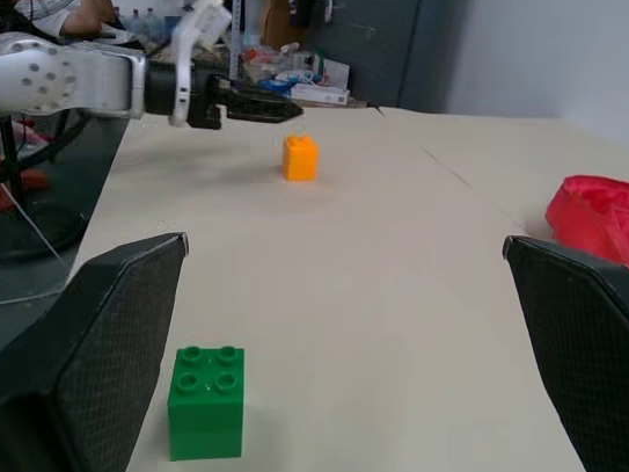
Please identify which of the spot at pixel (x=260, y=88) and the spot at pixel (x=136, y=309) is nearest the camera.
[1] the spot at pixel (x=260, y=88)
[2] the spot at pixel (x=136, y=309)
2
whats closer to the camera the spot at pixel (x=563, y=334) or the spot at pixel (x=133, y=67)
[1] the spot at pixel (x=563, y=334)
[2] the spot at pixel (x=133, y=67)
1
How far away does the spot at pixel (x=139, y=284) sit from the point where this was shot?
[1] 24.0 centimetres
[2] 7.7 centimetres
[3] 13.6 centimetres
2
how far away is the spot at pixel (x=592, y=276) from the camera in this shot
[1] 7.3 centimetres
[2] 15.1 centimetres
1
Looking at this photo, what's the depth of the spot at pixel (x=155, y=229)?
[1] 37.1 centimetres
[2] 52.0 centimetres
1
Using depth, how far is the spot at pixel (x=133, y=67) from the spot at pixel (x=563, y=334)?
[1] 85.2 centimetres
[2] 39.1 centimetres
[3] 57.7 centimetres
2
